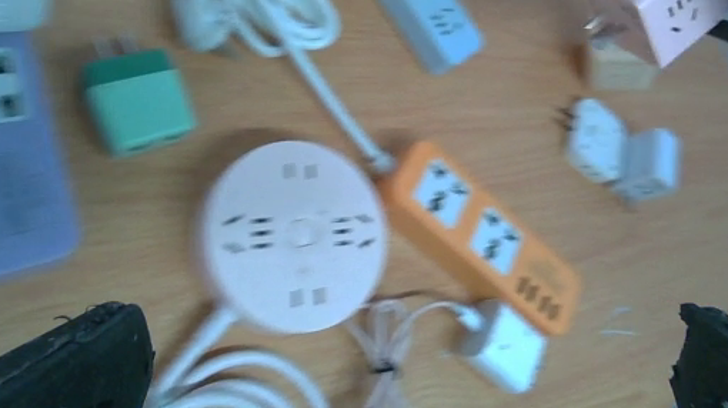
> For this image, determine the depth of the purple power strip. Report lengths in centimetres. No need to be exact. Reply in plain English.
Somewhere near 22 cm.
> From this photo, how wide is the green adapter, in centimetres? No need to be exact. Reply in plain English.
I'd estimate 4 cm.
> Measure the green adapter at pixel (139, 103) to the purple power strip at pixel (14, 210), straight line. Report lengths in centimetres. No need to be exact. Reply in plain English.
Close to 7 cm.
